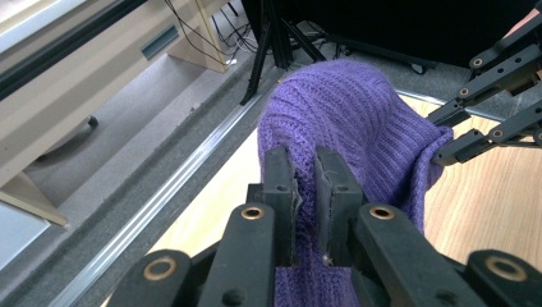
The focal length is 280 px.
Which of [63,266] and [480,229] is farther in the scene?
[63,266]

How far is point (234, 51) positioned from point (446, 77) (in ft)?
3.922

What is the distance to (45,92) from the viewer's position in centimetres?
101.6

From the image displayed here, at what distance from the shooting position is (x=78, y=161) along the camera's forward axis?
57.82 inches

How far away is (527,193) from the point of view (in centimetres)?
38.2

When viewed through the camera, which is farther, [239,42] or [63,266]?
[239,42]

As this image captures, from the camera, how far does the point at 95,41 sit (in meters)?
1.078

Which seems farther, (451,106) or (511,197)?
(511,197)

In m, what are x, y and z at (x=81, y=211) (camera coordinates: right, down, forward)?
(-0.881, 0.269, 1.275)

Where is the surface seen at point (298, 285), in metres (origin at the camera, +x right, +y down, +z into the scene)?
(0.010, 0.047, 0.098)

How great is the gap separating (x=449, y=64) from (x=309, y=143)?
146.5 cm

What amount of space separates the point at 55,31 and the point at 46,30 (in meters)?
0.028

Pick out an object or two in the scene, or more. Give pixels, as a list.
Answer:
- purple knit (357, 128)

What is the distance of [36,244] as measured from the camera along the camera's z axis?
1.221 meters

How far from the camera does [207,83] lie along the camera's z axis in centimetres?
163.1

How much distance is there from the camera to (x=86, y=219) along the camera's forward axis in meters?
1.244

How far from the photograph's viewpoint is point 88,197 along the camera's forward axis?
131.4 cm

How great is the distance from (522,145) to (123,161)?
5.000 ft
